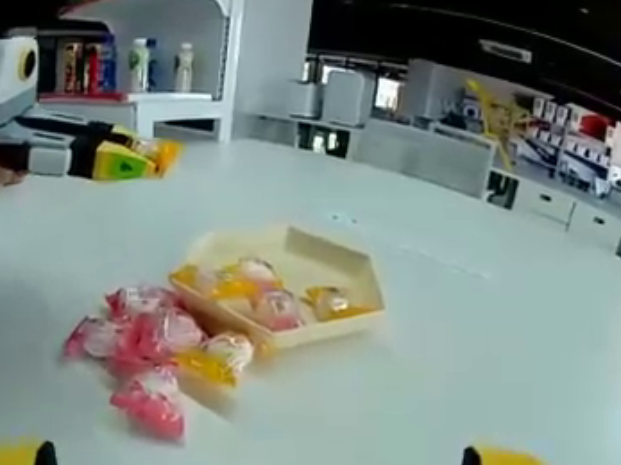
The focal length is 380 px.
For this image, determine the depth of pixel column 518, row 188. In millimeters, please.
Around 2076 millimeters.
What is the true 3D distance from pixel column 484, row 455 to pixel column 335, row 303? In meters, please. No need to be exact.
Approximately 0.25 meters.
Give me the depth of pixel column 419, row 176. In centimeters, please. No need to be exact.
Estimated at 118 centimeters.
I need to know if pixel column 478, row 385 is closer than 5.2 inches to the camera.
No.
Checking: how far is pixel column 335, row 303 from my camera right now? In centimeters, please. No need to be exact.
34 centimeters.
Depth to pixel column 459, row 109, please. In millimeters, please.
That's 6160 millimeters.
